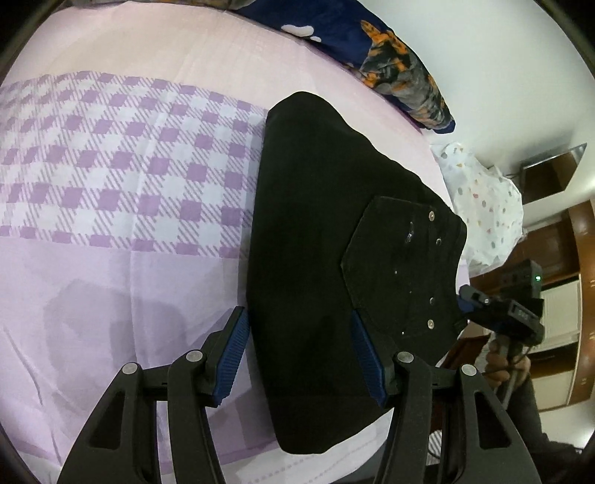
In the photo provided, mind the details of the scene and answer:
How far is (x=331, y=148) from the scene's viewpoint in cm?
15.2

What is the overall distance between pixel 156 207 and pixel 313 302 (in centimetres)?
10.5

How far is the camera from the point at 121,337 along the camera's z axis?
8.4 cm

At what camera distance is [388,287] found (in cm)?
16.6

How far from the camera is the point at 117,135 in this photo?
97mm

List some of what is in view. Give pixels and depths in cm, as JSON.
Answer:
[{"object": "black pants", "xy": [316, 238], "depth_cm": 13.7}, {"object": "white dotted cloth", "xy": [480, 201], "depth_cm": 75.8}]

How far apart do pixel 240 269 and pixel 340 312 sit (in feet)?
0.216

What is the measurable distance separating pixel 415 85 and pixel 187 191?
508 millimetres

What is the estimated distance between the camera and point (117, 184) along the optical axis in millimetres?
95

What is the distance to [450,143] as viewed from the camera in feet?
2.379

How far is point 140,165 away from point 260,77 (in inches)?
6.44

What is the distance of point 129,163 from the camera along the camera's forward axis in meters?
0.100

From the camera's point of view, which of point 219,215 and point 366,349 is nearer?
point 366,349

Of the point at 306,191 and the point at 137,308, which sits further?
the point at 306,191

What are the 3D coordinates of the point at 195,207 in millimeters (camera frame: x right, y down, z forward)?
(-61, -26, 123)

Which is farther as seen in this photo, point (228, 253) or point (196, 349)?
point (228, 253)

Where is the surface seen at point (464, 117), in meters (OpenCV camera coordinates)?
(0.611, -0.495, 0.571)

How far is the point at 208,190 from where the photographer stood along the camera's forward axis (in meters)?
0.130
